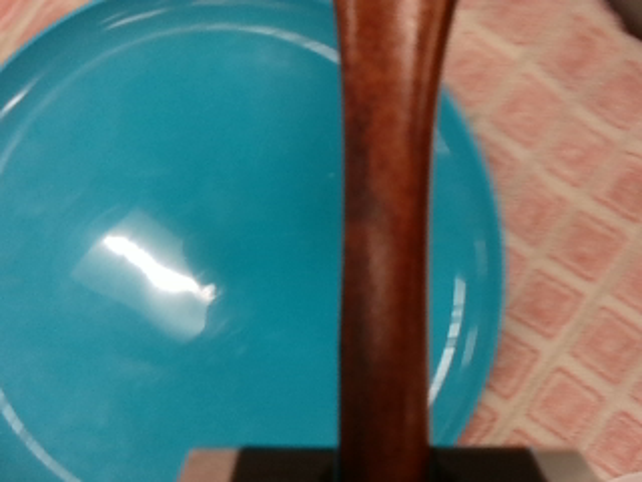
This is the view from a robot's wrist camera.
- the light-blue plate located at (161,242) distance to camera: 7.5in
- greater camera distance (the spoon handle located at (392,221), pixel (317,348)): pixel (317,348)
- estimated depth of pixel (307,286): 7.5in
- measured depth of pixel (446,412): 7.4in
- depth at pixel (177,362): 7.6in
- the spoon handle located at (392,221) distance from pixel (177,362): 5.1in
